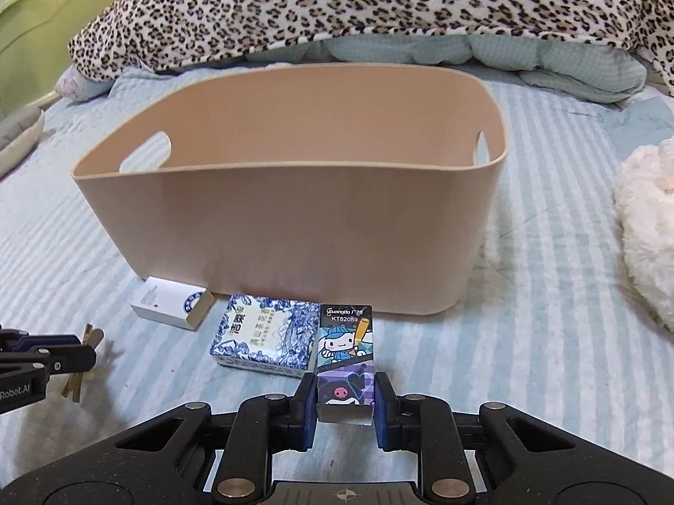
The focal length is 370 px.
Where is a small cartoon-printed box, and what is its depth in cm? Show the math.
Pixel: (346, 353)
Endpoints: (316, 364), (373, 364)
Size in pixels = 373 − 316 = 57 px
True size ≈ 2.0 cm
Distance = focal length × true size / size in pixels = 370 × 2.0 / 57 = 13.0 cm
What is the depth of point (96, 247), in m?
0.31
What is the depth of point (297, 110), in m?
0.32
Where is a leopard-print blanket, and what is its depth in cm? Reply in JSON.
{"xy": [205, 8], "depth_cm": 56.5}
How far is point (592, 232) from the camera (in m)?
0.28
